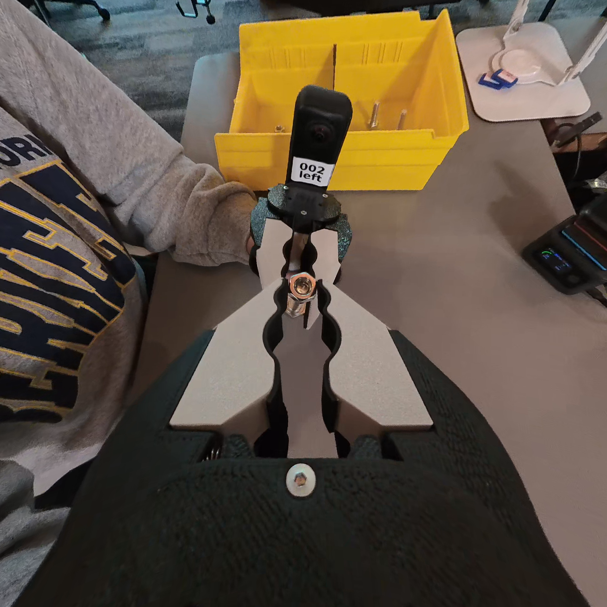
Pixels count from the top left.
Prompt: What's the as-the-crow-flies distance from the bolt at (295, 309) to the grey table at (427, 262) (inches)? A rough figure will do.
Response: 9 inches

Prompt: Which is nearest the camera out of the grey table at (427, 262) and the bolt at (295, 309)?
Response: the bolt

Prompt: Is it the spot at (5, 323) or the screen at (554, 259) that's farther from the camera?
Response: the screen at (554, 259)

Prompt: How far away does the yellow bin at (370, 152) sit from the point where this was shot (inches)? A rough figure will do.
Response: 12 inches

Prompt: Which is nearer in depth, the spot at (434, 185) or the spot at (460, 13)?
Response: the spot at (434, 185)

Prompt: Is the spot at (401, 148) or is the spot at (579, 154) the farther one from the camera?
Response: the spot at (579, 154)

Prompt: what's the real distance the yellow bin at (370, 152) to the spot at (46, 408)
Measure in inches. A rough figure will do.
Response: 18 inches

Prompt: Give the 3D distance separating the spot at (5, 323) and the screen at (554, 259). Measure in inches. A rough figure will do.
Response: 22 inches

